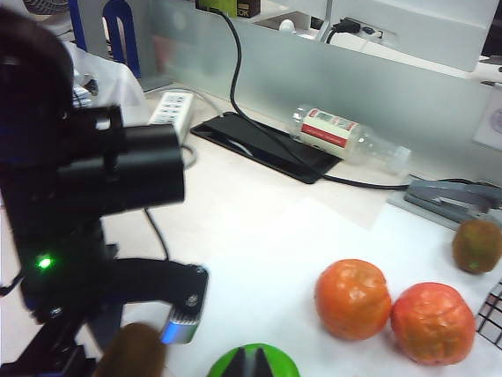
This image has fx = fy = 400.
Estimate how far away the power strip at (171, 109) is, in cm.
74.4
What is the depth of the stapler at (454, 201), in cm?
57.3
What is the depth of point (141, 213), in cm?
54.1
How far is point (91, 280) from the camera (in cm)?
26.6
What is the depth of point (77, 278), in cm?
26.0
